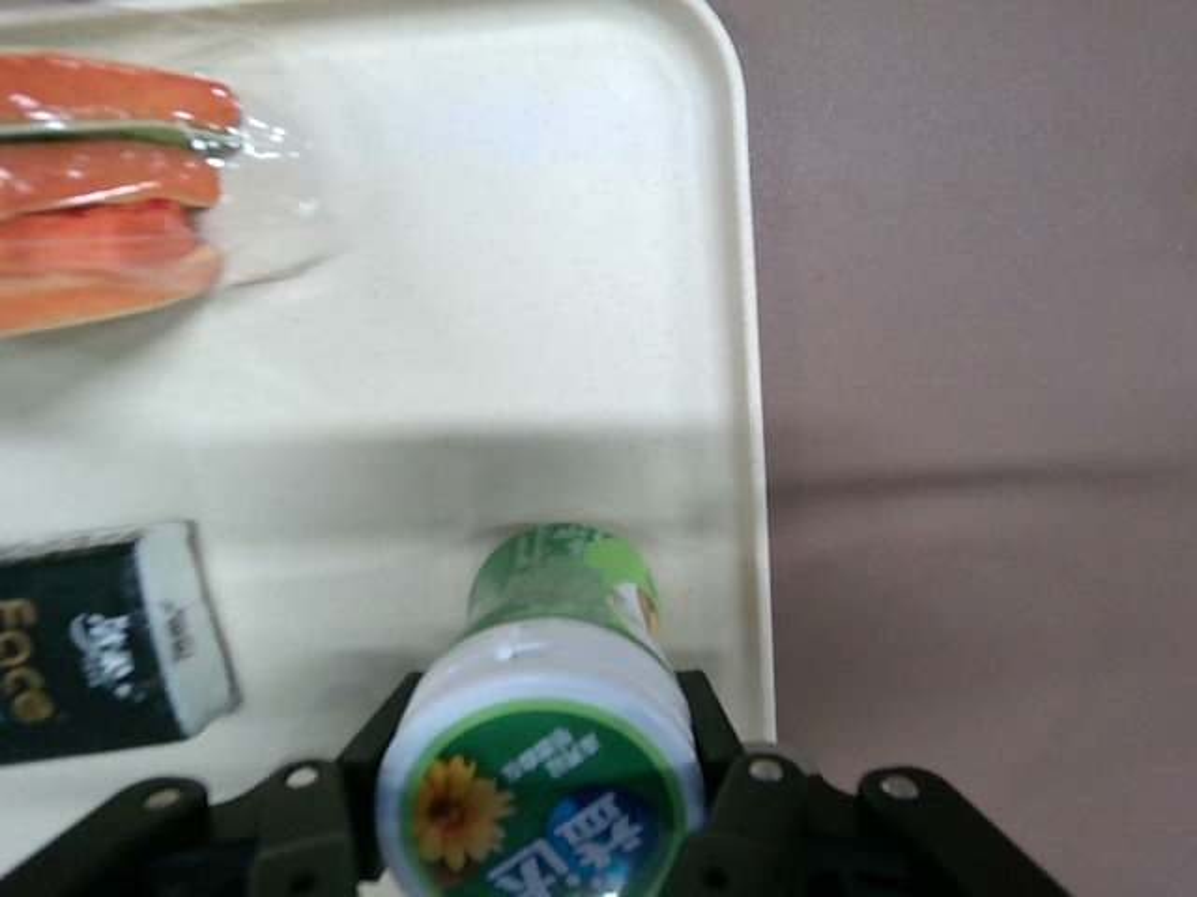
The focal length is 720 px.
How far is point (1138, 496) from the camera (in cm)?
19.5
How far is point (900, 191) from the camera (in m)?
0.183
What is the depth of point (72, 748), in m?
0.177
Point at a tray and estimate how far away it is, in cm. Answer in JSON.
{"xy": [562, 283], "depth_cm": 18.5}
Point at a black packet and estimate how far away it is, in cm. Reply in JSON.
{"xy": [105, 645], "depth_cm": 17.3}
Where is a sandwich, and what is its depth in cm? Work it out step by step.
Position in the image: (133, 185)
Opposite edges: (121, 64), (121, 314)
Apparent size = 314 - 64 = 250 px
True size ~ 5.1 cm
Depth = focal length * true size / apparent size = 720 * 5.1 / 250 = 14.7 cm
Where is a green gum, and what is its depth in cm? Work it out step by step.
Position in the image: (543, 720)
Opposite edges: (404, 710), (689, 710)
Apparent size = 689 - 404 = 285 px
True size ~ 4.6 cm
Depth = focal length * true size / apparent size = 720 * 4.6 / 285 = 11.6 cm
